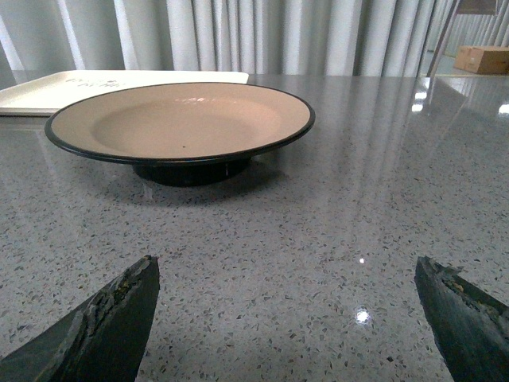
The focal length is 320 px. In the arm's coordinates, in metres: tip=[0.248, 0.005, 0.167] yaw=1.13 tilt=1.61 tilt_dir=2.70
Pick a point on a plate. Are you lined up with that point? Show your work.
Plate: pixel (180, 119)
Where the gripper would land, going straight down: (278, 373)
Error right in the picture ≈ -0.089 m
Error up in the picture ≈ 0.260 m
Picture right, in the arm's axes = (cos(yaw), sin(yaw)) = (cos(1.13), sin(1.13)) = (0.427, 0.904)
Picture up, in the arm's axes = (-sin(yaw), cos(yaw)) = (-0.904, 0.427)
Move = error right * picture right + error up * picture up = -0.089 * (0.427, 0.904) + 0.260 * (-0.904, 0.427) = (-0.273, 0.031) m
Target = tip + move = (0.248, 0.005) + (-0.273, 0.031) = (-0.025, 0.036) m
Length of the move = sqrt((-0.273)^2 + 0.031^2) = 0.275 m
Lined up (within 0.02 m)? 0.275 >= 0.02, so no
